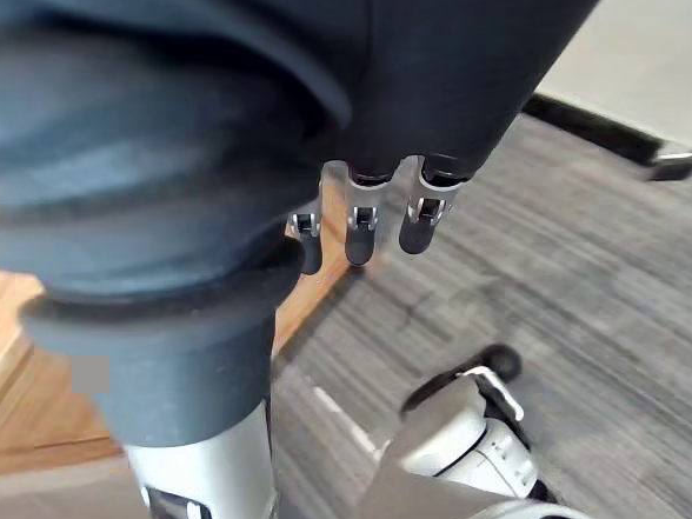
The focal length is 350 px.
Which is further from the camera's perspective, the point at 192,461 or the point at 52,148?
the point at 192,461

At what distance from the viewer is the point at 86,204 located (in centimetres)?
4.6

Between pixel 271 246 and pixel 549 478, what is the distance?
22.72 inches

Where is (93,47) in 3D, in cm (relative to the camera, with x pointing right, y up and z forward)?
(-2.8, 2.3, 3.8)

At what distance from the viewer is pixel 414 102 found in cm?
7.6

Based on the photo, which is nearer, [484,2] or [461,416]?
[484,2]

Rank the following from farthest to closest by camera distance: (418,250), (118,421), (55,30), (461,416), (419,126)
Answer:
(461,416) → (418,250) → (419,126) → (118,421) → (55,30)

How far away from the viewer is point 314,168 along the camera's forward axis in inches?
2.65

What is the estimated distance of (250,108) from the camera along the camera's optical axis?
50mm

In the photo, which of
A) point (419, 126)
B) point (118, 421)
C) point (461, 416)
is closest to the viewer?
point (118, 421)

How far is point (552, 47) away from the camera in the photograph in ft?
0.228

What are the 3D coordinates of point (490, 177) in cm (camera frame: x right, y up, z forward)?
(23.9, 13.6, 61.6)

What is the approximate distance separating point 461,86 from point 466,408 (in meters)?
0.333

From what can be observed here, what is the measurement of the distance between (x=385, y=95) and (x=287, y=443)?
2.084 feet

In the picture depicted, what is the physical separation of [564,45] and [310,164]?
2.09 inches

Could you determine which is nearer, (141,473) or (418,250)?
(141,473)

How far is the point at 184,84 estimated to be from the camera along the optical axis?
1.70 inches

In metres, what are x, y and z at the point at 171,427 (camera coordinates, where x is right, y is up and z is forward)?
(-0.031, -0.030, 0.061)

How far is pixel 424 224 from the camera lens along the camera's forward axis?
163 mm

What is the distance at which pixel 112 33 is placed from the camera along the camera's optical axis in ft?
0.131

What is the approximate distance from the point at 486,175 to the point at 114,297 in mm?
645

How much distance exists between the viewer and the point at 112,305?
5.2 centimetres
